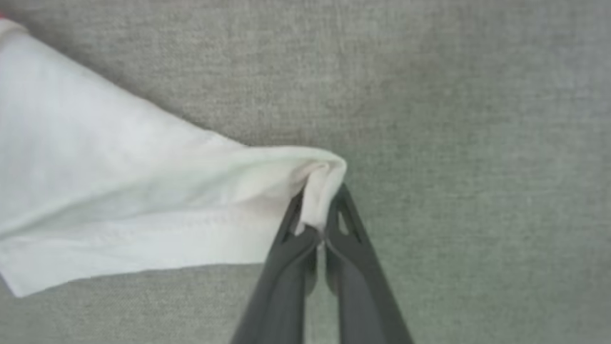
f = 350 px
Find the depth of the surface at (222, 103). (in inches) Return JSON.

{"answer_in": 4.1}

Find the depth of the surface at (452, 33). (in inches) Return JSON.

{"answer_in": 3.7}

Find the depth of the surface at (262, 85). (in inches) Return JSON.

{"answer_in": 4.0}

